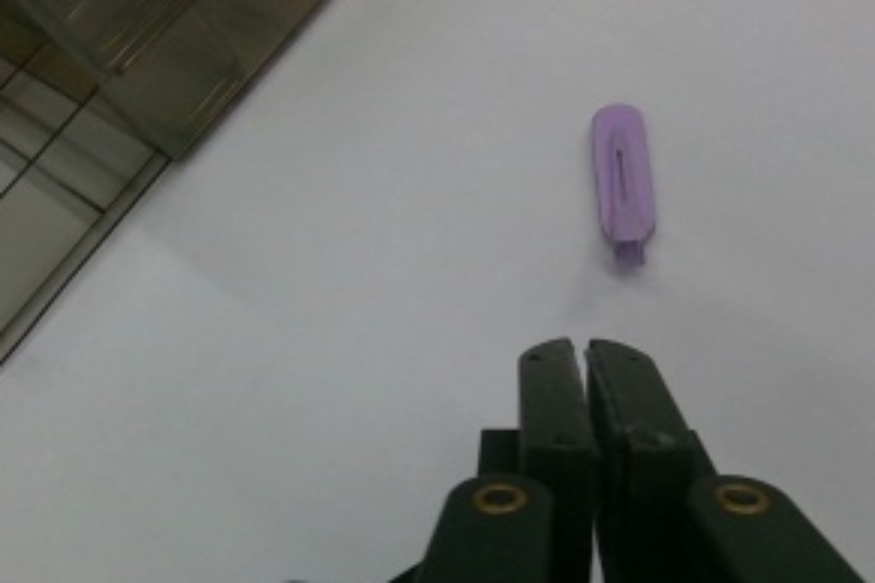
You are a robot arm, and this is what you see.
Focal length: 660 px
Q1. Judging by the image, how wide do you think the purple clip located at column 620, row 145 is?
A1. Around 0.015 metres.

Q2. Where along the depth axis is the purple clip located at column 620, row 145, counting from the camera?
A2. Around 0.182 metres.

